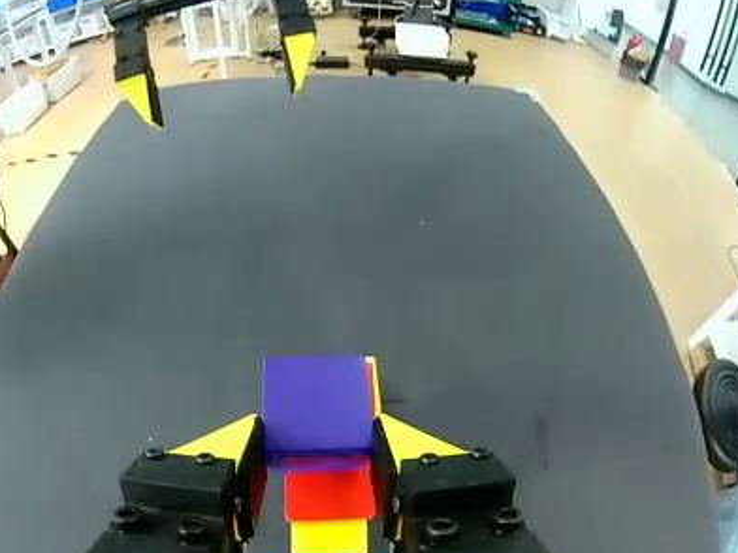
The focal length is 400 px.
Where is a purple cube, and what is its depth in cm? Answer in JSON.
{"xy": [317, 403], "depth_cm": 10.2}
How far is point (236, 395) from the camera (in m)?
0.259
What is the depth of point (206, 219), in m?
0.363
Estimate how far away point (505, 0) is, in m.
2.875
